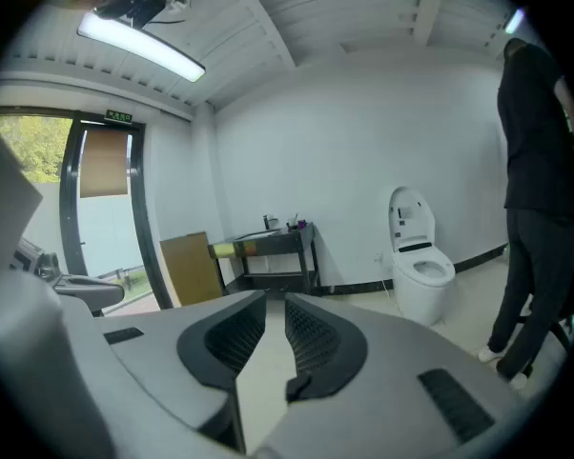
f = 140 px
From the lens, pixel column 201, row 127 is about 1.57 m away.
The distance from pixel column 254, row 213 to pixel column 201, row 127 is 1.50 m.
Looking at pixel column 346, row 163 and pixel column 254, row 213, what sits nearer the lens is pixel column 346, row 163.
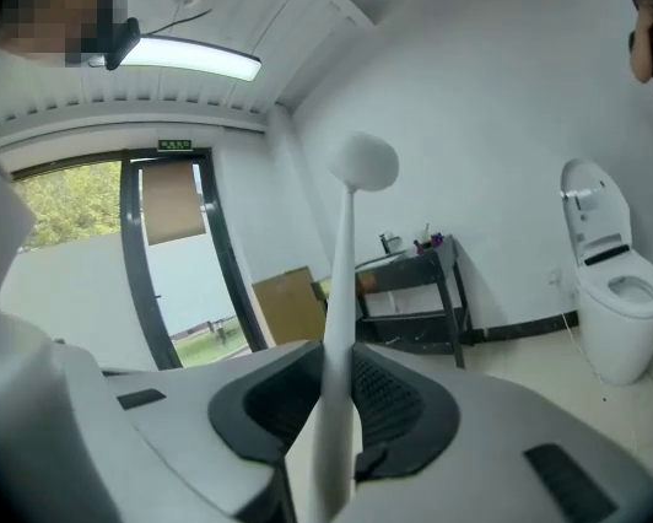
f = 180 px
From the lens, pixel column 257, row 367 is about 0.08 m away.
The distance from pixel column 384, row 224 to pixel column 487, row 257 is 0.82 m.
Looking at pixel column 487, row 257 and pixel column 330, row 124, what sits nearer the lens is pixel column 487, row 257.
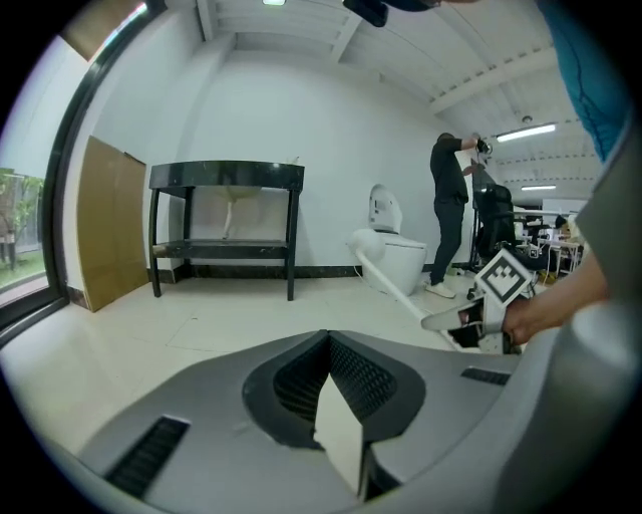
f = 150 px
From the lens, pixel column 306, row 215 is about 1.42 m away.
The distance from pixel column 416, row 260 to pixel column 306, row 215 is 1.03 m.
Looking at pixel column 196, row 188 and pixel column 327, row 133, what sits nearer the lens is pixel column 196, row 188.
